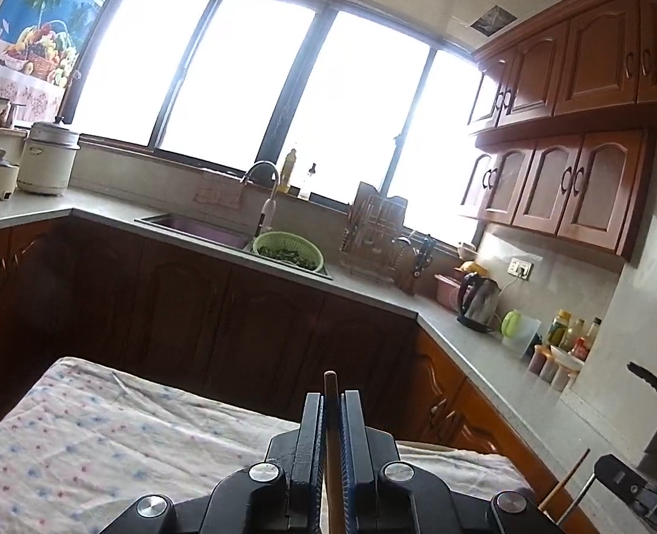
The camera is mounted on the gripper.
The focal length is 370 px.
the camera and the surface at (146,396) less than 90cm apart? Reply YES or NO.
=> YES
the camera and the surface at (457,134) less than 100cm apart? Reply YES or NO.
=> NO
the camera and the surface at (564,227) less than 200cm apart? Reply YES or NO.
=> YES
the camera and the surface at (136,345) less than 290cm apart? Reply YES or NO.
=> YES
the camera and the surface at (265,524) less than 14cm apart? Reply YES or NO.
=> YES
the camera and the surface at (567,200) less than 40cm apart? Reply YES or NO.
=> NO
